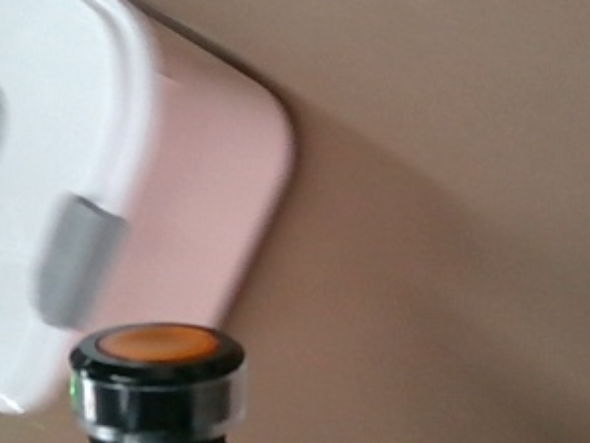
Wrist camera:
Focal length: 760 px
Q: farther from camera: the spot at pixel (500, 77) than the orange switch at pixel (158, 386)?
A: Yes.
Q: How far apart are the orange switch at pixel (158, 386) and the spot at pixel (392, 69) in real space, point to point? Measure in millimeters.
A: 330 mm.
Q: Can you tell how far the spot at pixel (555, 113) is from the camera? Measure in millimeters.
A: 372 mm.
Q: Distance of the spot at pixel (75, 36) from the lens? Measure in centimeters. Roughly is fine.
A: 37 cm.
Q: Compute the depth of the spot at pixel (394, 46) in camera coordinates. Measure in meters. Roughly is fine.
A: 0.43 m.
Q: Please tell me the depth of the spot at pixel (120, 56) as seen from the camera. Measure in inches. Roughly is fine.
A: 14 in.
